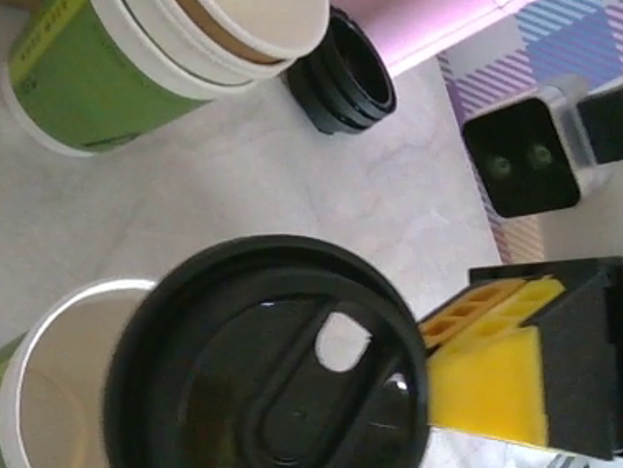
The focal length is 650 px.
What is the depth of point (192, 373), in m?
0.143
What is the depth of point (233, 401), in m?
0.149
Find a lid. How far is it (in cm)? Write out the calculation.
Pixel: (269, 407)
Edges: (104, 419), (426, 399)
Size in pixels = sqrt((426 - 104)^2 + (419 - 399)^2) = 323 px
Real size: about 7.9 cm
Distance = focal length * real size / size in pixels = 650 * 7.9 / 323 = 15.9 cm
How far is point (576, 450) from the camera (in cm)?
19.0
